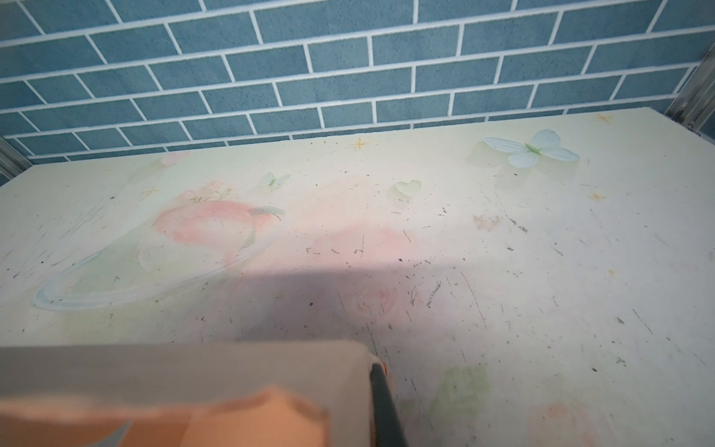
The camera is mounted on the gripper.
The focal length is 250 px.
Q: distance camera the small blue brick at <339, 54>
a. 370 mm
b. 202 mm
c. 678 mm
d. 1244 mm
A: a
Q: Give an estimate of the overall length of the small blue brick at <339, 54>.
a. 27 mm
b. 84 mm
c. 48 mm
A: b
